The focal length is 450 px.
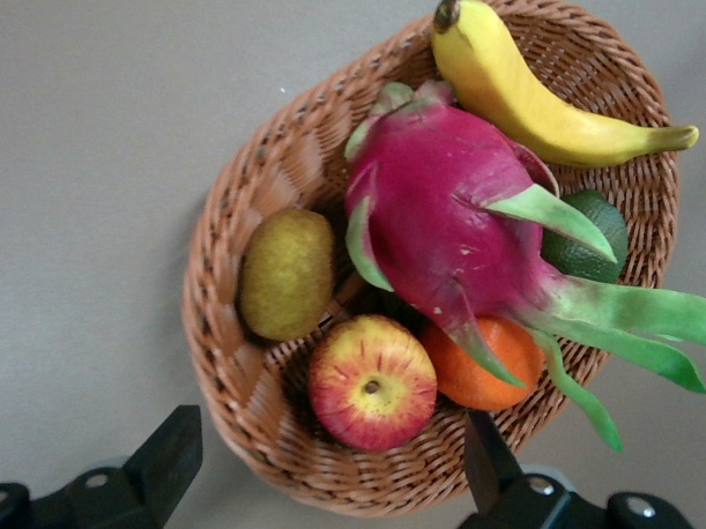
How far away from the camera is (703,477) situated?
0.419 metres

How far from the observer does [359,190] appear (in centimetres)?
22.4

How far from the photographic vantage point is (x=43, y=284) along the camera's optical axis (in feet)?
0.797

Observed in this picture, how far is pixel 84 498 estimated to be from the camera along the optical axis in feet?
0.324

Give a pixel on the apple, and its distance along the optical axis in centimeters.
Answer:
[373,381], 23.1 centimeters

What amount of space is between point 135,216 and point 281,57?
13.0cm

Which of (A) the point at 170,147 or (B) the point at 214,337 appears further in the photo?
(A) the point at 170,147

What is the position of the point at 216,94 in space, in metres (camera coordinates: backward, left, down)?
(-0.266, 0.081, -0.101)

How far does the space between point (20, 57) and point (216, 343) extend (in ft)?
0.602

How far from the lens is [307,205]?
278 millimetres

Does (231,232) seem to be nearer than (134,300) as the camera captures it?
Yes

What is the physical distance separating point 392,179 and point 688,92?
35.6 centimetres

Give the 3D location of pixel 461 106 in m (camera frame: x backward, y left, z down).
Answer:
(-0.255, -0.062, -0.090)

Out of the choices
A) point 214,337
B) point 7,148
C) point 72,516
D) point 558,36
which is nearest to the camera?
point 72,516

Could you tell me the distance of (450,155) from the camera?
0.208 metres

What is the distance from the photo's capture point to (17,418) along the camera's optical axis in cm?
24.2

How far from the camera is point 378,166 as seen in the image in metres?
0.218

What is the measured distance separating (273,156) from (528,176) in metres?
0.127
